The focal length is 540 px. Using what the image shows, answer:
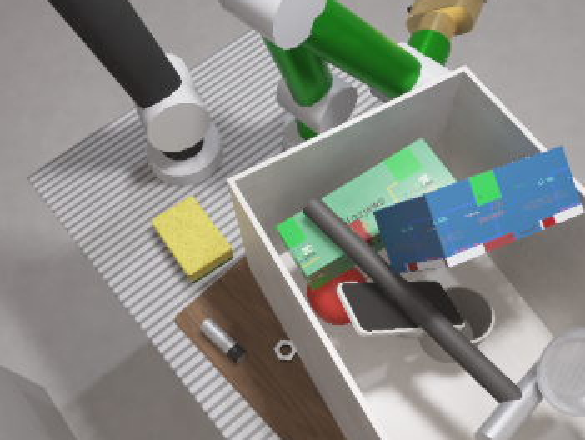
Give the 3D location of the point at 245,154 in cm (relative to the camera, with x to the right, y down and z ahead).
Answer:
(-7.6, -10.4, 87.5)

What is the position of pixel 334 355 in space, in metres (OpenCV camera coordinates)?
(0.037, 0.122, 0.481)

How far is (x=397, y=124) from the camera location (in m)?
0.660

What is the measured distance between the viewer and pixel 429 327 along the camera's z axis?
1.838ft

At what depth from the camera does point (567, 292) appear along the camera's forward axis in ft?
2.104

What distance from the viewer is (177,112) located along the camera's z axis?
726 millimetres

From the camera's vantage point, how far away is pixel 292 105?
2.564ft

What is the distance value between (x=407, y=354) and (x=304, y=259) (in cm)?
20.6

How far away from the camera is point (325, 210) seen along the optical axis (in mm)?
604

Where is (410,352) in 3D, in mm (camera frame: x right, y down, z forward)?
(151, 171, 699)

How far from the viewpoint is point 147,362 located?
1381 mm

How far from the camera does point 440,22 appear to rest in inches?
31.18

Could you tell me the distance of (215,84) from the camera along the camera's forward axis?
3.126 feet
